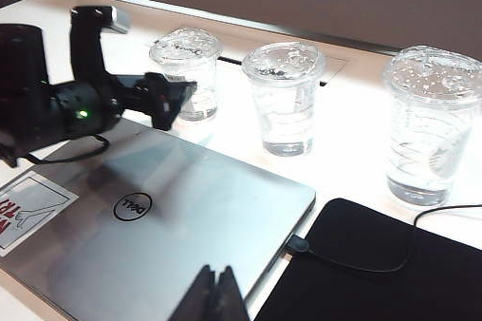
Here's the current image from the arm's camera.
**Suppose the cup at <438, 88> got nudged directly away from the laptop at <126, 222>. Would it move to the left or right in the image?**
right

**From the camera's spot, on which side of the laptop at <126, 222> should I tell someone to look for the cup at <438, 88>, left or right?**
right

